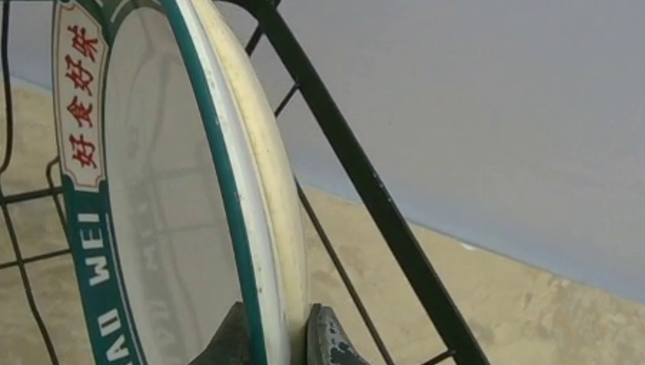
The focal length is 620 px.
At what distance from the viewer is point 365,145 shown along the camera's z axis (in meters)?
0.432

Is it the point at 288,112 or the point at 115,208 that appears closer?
the point at 115,208

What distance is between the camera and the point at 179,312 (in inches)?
8.95

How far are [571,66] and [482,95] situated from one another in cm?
5.4

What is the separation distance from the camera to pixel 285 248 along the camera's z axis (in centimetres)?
11.8

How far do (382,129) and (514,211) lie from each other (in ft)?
0.421

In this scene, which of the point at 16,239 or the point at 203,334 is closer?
the point at 203,334

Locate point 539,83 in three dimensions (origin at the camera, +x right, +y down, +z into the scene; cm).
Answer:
(13.2, -6.0, 38.3)

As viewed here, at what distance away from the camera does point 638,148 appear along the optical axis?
0.415m

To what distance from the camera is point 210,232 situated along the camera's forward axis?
7.80 inches

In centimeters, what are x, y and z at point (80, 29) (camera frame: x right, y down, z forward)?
(-8.4, -5.3, 20.9)

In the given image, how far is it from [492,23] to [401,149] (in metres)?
0.112

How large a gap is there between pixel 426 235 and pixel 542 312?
0.106 metres

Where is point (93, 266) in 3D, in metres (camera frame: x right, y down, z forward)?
(-0.098, 0.036, 0.262)

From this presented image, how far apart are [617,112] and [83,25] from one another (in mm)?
325

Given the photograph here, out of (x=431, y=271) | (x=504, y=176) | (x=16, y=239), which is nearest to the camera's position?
(x=431, y=271)

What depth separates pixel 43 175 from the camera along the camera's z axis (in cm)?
36.0

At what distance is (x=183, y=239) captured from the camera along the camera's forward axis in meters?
0.216

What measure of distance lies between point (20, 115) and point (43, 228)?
81mm

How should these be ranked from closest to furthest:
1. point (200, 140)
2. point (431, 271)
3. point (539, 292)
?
point (200, 140)
point (431, 271)
point (539, 292)

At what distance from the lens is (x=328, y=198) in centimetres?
44.9

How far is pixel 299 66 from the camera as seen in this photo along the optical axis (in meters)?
0.282

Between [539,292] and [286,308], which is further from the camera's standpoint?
[539,292]
